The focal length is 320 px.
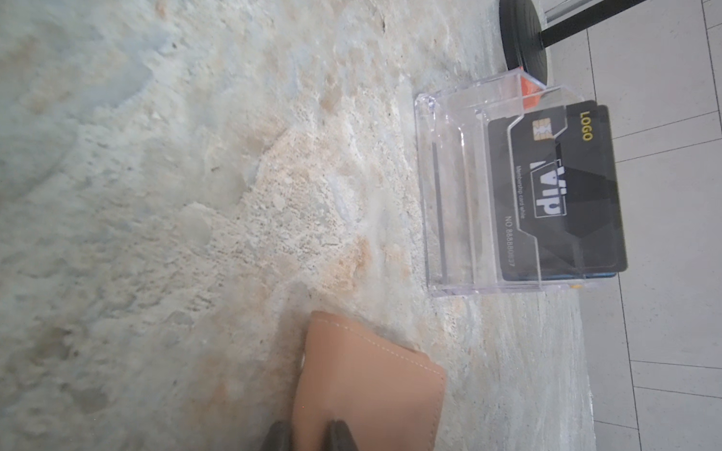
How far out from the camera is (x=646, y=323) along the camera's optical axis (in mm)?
603

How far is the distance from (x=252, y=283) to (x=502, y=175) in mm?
150

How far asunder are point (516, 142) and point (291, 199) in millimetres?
152

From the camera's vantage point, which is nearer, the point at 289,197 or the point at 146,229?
the point at 146,229

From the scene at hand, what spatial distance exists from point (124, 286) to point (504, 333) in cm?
25.4

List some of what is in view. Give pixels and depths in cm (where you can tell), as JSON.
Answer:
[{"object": "black card", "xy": [560, 190], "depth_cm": 19.8}, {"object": "clear plastic box", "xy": [450, 196]}]

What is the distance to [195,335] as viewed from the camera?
0.238ft

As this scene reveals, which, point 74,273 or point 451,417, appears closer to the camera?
point 74,273

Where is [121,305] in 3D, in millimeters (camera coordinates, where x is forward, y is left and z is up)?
(61, 51, -16)

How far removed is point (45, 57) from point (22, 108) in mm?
11

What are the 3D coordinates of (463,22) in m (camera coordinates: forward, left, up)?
(0.258, -0.070, 0.135)

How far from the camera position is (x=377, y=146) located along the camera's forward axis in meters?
0.147

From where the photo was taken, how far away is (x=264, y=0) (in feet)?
0.346

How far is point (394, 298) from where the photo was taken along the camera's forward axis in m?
0.144

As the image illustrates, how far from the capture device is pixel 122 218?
64 mm

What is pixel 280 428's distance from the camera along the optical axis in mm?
84

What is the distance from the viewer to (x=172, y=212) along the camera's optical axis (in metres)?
0.073

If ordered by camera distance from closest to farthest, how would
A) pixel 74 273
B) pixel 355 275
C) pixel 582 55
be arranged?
pixel 74 273 < pixel 355 275 < pixel 582 55
